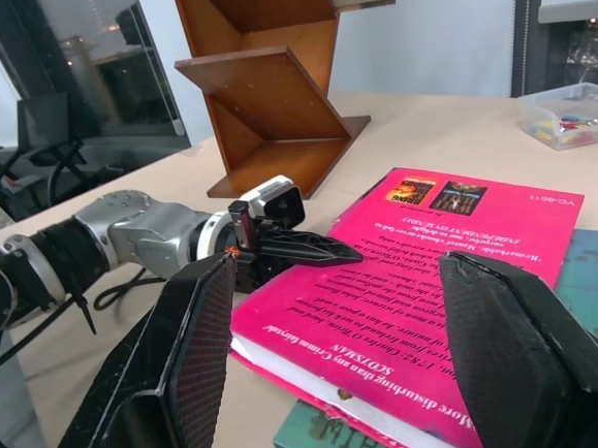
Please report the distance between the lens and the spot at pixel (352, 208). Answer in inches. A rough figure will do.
Approx. 14 inches

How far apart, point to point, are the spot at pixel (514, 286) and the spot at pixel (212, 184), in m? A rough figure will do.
Approx. 0.61 metres

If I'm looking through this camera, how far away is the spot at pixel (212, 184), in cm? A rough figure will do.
Approx. 65 centimetres

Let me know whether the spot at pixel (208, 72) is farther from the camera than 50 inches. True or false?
False

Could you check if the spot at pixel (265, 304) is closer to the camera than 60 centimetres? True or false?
True

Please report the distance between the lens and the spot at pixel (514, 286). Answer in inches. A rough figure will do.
Approx. 3 inches

